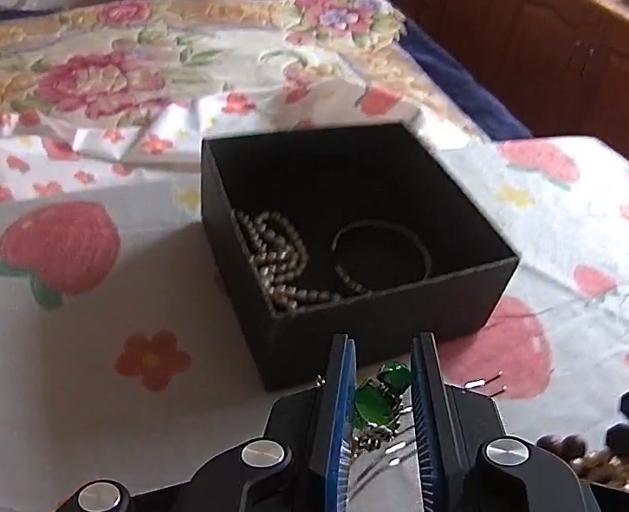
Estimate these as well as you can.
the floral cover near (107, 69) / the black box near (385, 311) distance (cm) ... 99.2
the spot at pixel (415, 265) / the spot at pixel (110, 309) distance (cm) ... 16.9
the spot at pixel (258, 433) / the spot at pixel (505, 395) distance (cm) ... 12.5
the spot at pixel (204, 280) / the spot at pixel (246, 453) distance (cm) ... 20.7
